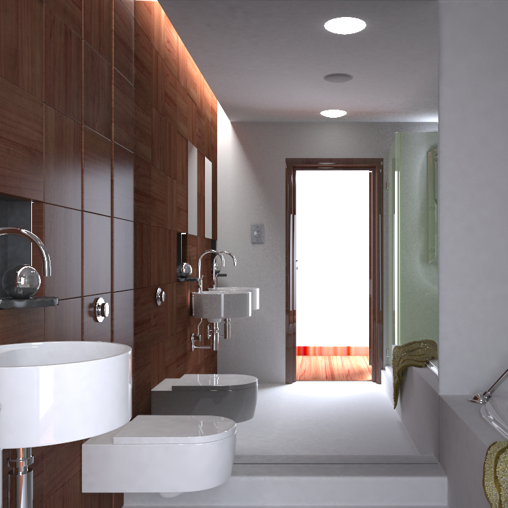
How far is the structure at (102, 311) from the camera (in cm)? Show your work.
Edges: (100, 297), (100, 322)
True size ≈ 10.1 cm
Size in the image = 322 - 297 = 25 px
Focal length ≈ 600 px
Distance = focal length * true size / size in the image = 600 * 10.1 / 25 = 242.4 cm
